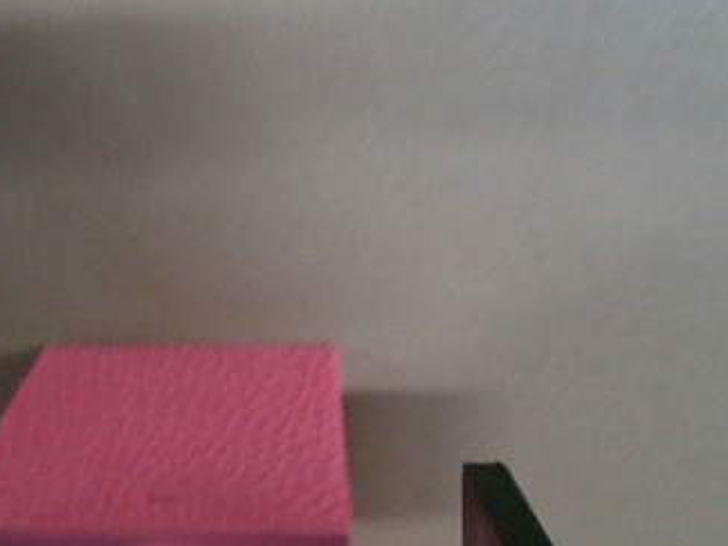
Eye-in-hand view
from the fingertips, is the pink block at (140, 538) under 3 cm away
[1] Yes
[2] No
2
